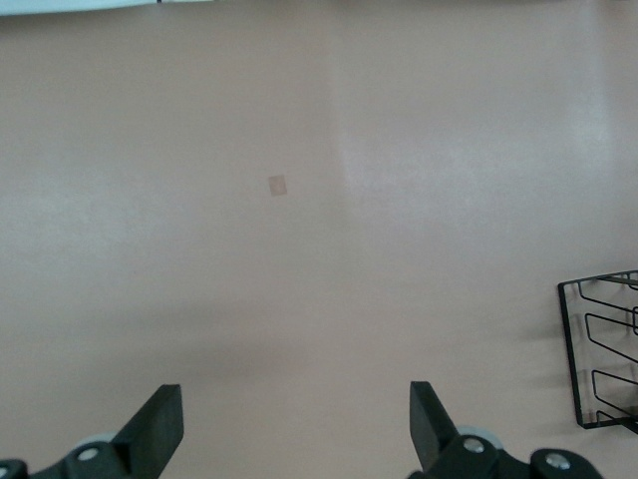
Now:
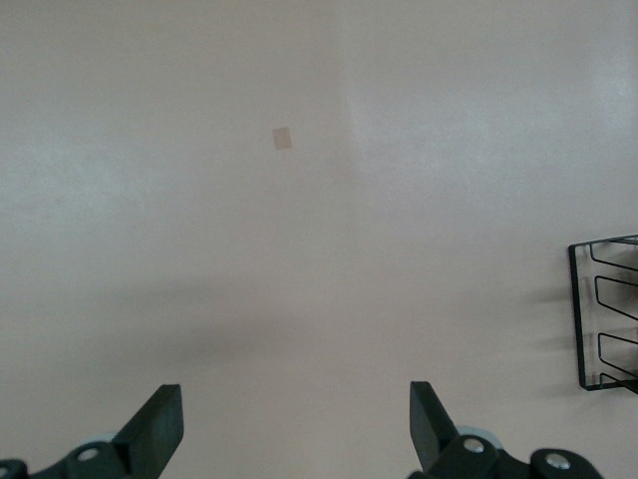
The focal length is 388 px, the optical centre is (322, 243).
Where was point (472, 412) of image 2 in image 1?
hidden
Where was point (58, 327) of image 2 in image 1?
[58, 372]
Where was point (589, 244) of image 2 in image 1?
[577, 282]
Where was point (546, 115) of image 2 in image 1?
[530, 159]
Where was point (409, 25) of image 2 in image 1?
[396, 78]
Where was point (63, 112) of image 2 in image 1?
[69, 163]
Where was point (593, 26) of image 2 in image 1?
[568, 78]
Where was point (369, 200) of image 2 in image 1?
[362, 243]
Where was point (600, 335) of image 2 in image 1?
[594, 372]
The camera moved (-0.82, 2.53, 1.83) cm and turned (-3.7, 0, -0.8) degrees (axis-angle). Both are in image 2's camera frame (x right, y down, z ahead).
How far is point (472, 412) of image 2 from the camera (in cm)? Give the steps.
Match in image 1: hidden, so can't triangulate
Estimated depth ≈ 59.4 cm
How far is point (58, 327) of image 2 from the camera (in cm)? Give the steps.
Match in image 1: (58, 372)
Lens distortion: small
Without the rotation = (58, 372) rotated by (3.7, 0, 0.8) degrees = (61, 341)
Disparity in y = 341 − 327 = 14 px
Pixels from centre = 341 − 243 = 98 px
Depth = (focal length × move down − pixels from centre × move ahead) / disparity = (388 × 2.53 − 98 × 1.83) / 14 = (981.64 − 179.34) / 14 = 802.3 / 14 = 57.3 cm
